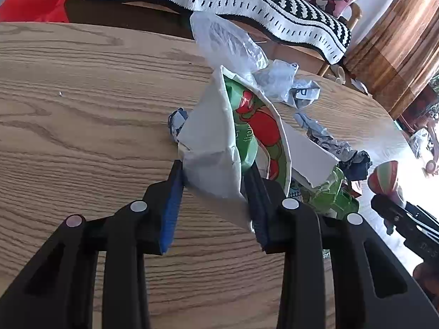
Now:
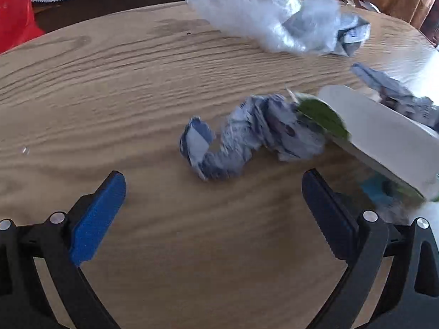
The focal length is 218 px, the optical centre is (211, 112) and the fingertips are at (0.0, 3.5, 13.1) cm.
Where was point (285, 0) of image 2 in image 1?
[257, 58]
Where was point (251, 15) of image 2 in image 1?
[233, 62]
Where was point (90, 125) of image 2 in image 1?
[112, 94]
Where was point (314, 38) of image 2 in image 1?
[272, 89]
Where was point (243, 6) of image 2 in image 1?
[230, 56]
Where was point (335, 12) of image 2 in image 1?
[291, 75]
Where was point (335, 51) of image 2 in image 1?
[287, 102]
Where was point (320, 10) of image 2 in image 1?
[282, 71]
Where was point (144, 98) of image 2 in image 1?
[150, 91]
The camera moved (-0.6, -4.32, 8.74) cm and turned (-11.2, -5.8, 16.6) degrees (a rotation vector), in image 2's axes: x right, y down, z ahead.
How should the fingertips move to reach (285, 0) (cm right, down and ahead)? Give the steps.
Match in image 1: (257, 58)
Lens distortion: too large to triangulate
Depth ≈ 15.2 cm
Right of the camera ≈ 6.0 cm
Down from the camera ≈ -9.0 cm
From the fingertips = (right, down, depth) - fingertips = (6.0, -9.0, 15.2) - (0.0, 3.5, 13.1) = (6.0, -12.5, 2.1) cm
Between the fingers? no
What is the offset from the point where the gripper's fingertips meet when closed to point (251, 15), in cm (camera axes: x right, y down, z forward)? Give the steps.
Match in image 1: (233, 62)
Lens distortion: too large to triangulate
Depth ≈ 16.6 cm
Right of the camera ≈ 3.3 cm
Down from the camera ≈ -8.0 cm
From the fingertips = (right, down, depth) - fingertips = (3.3, -8.0, 16.6) - (0.0, 3.5, 13.1) = (3.3, -11.5, 3.5) cm
Between the fingers? no
